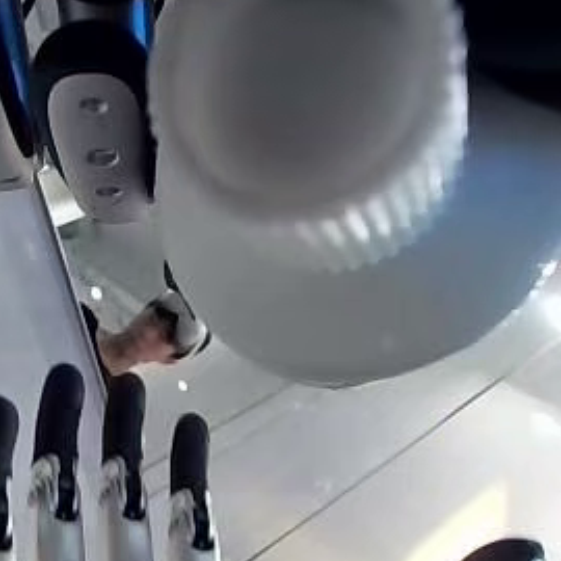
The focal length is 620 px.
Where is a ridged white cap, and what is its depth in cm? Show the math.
Pixel: (308, 90)
Edges: (150, 92), (466, 92)
Size in the image = 466 - 150 = 316 px
Real size: about 3.3 cm
Distance from the camera = focal length * real size / size in the image = 620 * 3.3 / 316 = 6.5 cm
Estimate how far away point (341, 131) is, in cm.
6.3
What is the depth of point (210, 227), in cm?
6.9
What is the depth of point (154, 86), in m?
0.07
